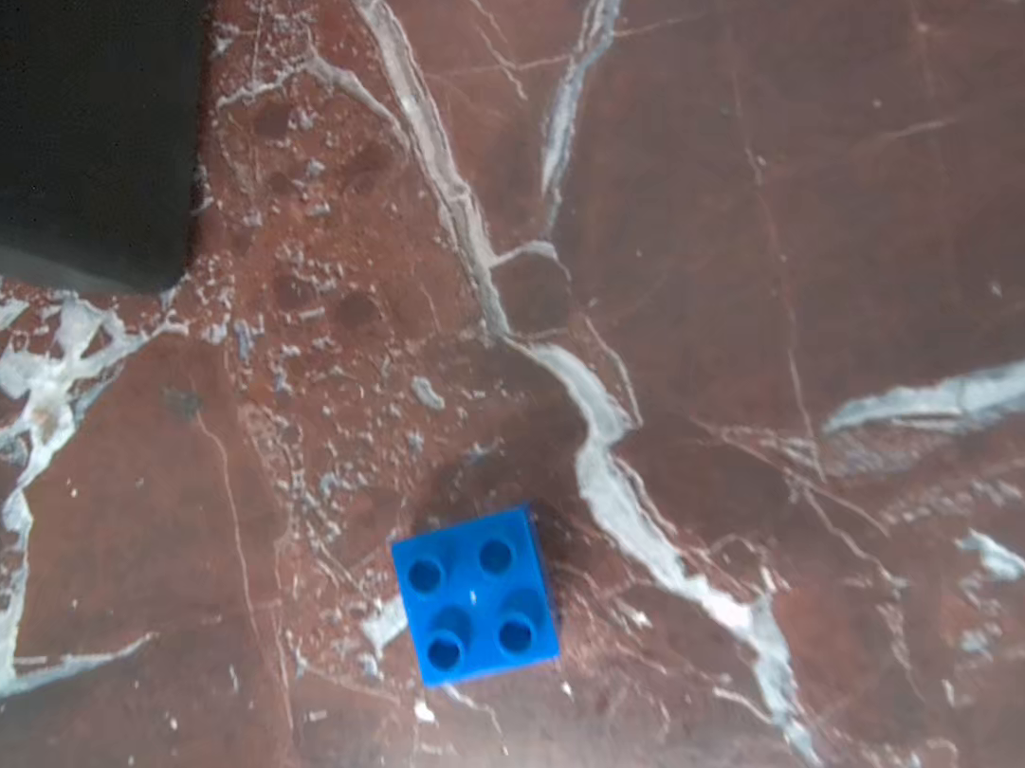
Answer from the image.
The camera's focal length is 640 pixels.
Check whether the small blue lego brick measures more than 6.3 centimetres from side to side. Answer in JSON. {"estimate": false}
Need depth of the small blue lego brick from the camera. Give it in cm. Answer in JSON. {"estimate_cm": 14.3}
